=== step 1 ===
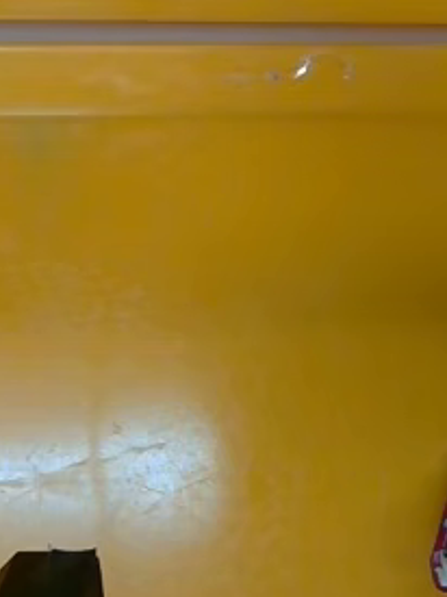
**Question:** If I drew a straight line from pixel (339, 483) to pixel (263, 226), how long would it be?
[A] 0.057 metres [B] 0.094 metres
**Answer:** [B]

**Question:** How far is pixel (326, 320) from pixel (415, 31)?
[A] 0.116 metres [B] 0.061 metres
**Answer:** [A]

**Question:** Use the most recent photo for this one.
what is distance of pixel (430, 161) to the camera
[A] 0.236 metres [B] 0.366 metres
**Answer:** [A]

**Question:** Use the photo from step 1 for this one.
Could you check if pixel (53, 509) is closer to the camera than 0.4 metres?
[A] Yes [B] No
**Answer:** [A]

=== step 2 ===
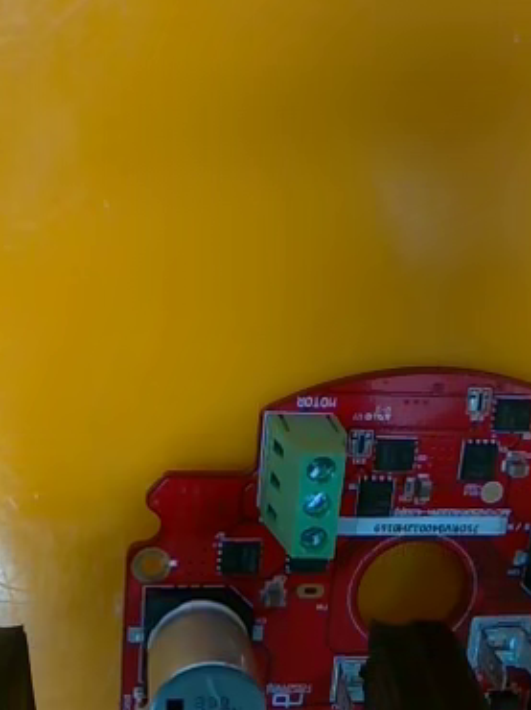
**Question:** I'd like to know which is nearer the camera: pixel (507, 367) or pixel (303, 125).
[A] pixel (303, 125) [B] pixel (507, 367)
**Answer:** [A]

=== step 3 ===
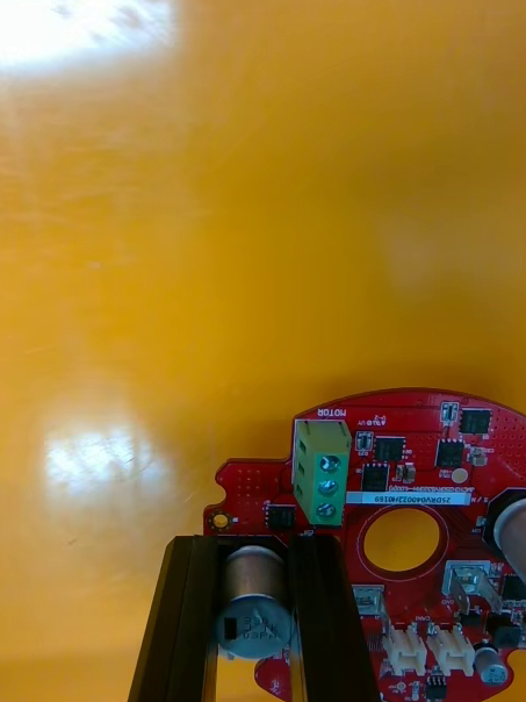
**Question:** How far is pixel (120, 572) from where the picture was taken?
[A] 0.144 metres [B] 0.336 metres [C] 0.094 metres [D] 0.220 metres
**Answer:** [A]

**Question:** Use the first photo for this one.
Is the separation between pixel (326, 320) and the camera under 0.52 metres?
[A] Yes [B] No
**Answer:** [A]

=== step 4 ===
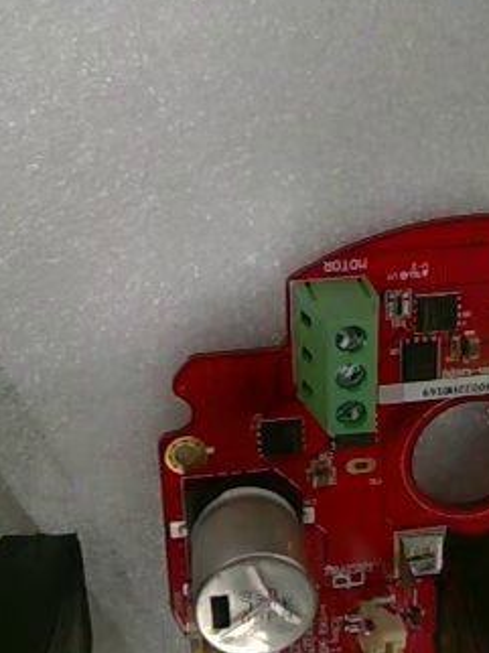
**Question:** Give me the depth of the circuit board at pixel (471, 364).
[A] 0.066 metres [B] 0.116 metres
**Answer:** [B]

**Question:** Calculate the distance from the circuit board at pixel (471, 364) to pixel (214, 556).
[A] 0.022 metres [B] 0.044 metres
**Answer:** [B]

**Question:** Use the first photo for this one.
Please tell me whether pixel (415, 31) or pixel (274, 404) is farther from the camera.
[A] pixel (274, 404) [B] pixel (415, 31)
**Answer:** [A]

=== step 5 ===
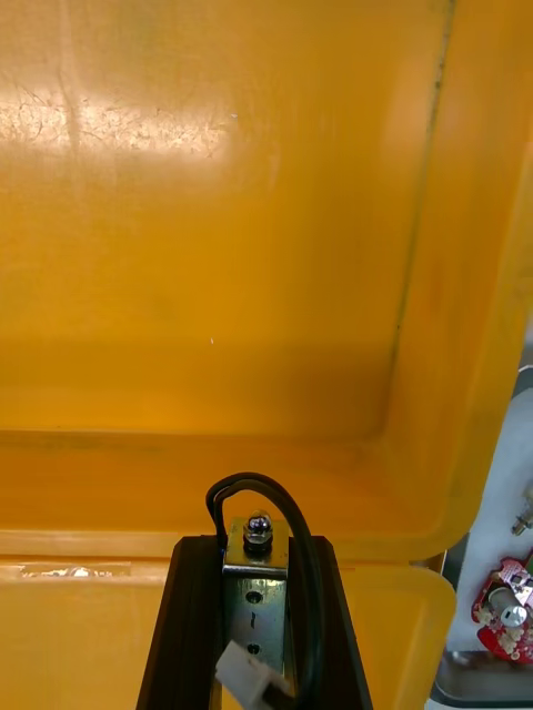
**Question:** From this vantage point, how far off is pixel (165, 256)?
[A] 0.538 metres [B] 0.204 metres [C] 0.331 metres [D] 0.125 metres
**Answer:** [B]

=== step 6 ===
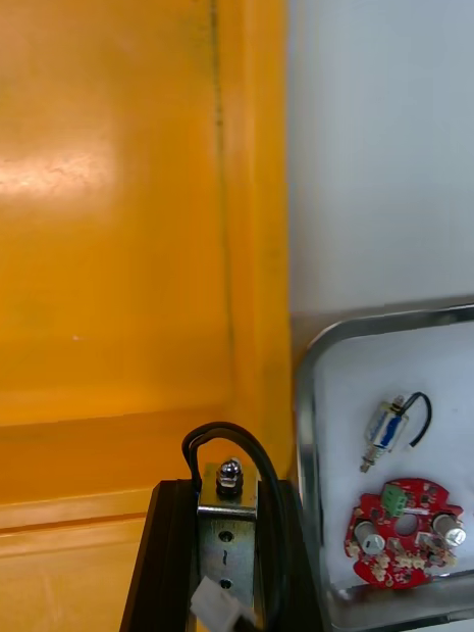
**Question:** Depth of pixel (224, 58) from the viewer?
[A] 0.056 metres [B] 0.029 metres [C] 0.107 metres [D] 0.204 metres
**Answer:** [D]

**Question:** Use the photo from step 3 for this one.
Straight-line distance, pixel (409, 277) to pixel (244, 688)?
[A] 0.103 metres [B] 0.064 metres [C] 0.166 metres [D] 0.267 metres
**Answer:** [C]

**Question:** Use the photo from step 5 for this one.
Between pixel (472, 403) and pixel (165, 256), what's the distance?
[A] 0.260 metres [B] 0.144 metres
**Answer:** [B]

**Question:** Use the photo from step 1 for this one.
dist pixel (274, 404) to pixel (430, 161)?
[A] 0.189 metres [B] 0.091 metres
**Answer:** [B]

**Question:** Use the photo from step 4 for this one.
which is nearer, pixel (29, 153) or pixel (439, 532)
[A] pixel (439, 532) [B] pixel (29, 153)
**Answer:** [B]

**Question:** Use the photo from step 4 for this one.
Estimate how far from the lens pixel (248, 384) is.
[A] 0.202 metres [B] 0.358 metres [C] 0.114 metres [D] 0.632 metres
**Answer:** [C]

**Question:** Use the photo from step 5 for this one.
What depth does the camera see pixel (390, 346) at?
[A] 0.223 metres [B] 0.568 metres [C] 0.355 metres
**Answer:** [A]

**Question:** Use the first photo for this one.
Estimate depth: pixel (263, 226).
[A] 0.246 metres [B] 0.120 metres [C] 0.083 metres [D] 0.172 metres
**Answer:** [A]

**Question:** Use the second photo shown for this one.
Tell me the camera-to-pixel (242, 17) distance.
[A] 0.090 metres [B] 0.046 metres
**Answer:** [A]

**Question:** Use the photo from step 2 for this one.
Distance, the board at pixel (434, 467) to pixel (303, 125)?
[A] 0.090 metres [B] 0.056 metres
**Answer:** [B]

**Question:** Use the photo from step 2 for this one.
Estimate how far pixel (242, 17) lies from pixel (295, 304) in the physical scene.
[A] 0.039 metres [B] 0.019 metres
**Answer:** [A]

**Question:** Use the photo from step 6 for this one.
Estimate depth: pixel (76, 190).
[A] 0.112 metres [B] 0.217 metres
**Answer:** [B]

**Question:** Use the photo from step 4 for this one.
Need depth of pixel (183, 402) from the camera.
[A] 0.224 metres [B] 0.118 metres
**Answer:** [B]

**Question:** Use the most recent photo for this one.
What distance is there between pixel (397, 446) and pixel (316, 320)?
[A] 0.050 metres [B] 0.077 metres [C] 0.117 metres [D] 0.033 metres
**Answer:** [C]

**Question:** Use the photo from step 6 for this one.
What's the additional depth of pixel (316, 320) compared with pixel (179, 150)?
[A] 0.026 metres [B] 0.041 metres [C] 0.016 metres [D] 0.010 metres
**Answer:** [B]

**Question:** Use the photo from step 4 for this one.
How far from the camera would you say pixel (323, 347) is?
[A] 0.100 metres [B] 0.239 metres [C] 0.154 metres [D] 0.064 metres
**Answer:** [A]

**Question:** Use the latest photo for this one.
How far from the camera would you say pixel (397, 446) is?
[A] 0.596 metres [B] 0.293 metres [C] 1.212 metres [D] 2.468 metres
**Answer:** [B]

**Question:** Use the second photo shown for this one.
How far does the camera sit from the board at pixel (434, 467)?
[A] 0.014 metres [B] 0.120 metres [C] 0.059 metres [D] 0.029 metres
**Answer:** [B]

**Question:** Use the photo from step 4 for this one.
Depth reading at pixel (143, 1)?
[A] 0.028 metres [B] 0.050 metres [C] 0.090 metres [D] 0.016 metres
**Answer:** [C]

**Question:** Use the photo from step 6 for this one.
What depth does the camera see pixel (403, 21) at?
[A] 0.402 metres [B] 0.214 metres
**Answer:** [B]

